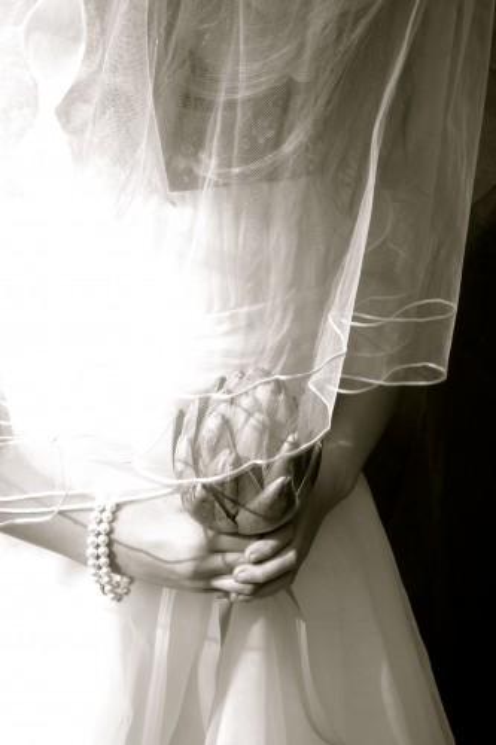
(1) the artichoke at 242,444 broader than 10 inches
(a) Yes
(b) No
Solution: b
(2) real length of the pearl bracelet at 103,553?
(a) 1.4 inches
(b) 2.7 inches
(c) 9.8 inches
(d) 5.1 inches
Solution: b
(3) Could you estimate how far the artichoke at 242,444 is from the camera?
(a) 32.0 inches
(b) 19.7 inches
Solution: a
